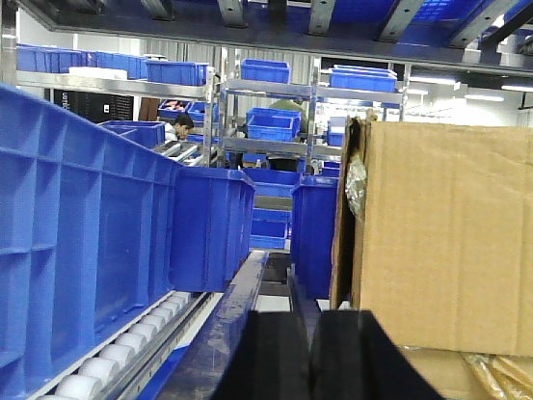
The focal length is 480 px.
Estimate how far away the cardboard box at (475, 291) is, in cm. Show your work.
Physical size ~ 19.8 cm
Edge pixels: (471, 399), (483, 127)
Size in pixels = sqrt((483 - 471)**2 + (399 - 127)**2) = 272 px
Depth = focal length * physical size / size in pixels = 480 * 19.8 / 272 = 34.9 cm
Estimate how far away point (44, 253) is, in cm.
28.7
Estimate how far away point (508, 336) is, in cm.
34.1
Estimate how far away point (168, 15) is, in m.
0.917
